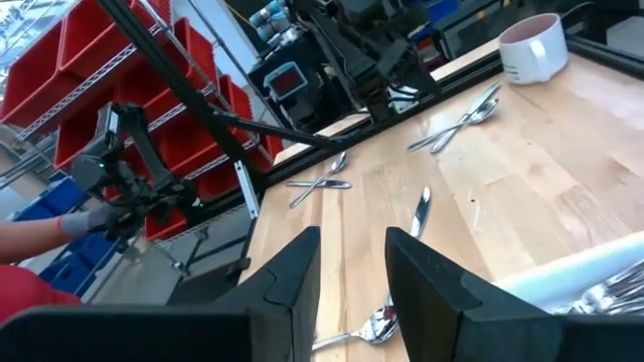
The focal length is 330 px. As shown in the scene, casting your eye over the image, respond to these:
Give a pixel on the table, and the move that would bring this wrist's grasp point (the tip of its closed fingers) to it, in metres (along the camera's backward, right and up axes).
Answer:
(302, 241), offset (0.020, -0.016, 0.003)

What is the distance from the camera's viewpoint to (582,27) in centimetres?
62.2

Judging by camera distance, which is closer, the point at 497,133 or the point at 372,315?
the point at 372,315

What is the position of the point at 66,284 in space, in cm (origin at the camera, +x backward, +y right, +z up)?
(-291.0, -232.2, -90.7)

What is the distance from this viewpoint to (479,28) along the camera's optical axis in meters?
2.218

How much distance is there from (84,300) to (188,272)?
1.252 metres

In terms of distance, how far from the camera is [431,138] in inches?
25.23

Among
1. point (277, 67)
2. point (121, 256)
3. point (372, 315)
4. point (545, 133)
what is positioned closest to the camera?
point (372, 315)

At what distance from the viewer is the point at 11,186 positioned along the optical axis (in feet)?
10.649

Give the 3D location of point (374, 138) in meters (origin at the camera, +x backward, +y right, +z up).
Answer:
(-0.770, 0.121, 0.108)

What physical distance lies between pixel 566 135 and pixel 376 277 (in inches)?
13.35

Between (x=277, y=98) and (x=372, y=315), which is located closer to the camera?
(x=372, y=315)

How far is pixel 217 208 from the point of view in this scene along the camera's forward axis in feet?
3.084

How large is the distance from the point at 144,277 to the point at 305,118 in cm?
219.2

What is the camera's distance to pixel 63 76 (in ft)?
5.518

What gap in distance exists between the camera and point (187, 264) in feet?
9.183

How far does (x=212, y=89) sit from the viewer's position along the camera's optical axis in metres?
1.726

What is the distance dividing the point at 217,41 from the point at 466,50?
168.9cm
